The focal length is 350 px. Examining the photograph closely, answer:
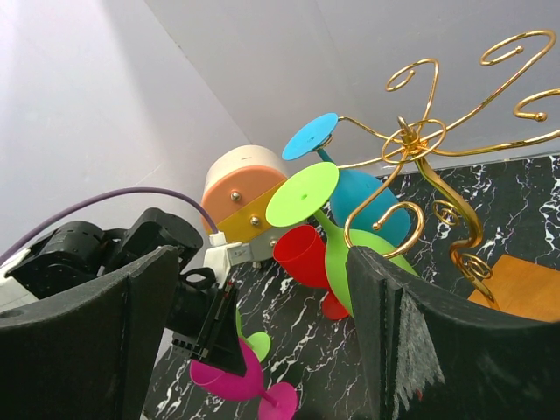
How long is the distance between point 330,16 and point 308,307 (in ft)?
1.90

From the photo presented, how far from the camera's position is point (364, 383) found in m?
0.50

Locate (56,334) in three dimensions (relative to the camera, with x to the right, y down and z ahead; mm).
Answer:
(-42, 23, 64)

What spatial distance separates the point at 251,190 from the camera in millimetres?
746

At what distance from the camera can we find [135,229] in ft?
1.16

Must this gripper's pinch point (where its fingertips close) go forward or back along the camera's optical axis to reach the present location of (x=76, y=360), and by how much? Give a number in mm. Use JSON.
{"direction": "back", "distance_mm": 78}

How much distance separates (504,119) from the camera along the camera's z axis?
0.64m

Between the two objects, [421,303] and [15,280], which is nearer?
[421,303]

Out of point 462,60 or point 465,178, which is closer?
point 462,60

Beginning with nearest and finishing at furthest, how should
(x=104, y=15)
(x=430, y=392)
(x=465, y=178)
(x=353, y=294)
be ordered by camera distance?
(x=430, y=392) → (x=353, y=294) → (x=465, y=178) → (x=104, y=15)

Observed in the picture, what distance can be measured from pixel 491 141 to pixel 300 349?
0.55m

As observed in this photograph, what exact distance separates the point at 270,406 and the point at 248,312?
23.5cm

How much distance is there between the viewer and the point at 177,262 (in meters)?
0.15

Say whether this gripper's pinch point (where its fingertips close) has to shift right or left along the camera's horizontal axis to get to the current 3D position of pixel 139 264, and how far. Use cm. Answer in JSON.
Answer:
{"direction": "left", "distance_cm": 3.9}

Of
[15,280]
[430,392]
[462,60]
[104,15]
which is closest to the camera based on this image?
[430,392]

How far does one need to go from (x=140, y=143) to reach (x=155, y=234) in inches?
22.80

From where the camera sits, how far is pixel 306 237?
58.9cm

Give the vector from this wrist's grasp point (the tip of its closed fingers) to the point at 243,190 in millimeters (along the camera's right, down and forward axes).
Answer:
(-72, -66, 595)

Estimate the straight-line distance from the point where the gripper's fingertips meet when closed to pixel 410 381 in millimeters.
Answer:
81

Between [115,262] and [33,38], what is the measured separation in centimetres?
64.4

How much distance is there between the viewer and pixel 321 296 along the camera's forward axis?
2.231 ft

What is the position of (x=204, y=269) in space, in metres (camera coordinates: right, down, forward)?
(-0.096, 0.071, 0.435)

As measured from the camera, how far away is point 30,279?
12.88 inches

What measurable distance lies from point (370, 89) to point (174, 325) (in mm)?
622

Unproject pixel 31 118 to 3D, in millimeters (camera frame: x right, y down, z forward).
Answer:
(-517, -196, 704)

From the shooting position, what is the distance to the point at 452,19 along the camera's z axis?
22.71 inches
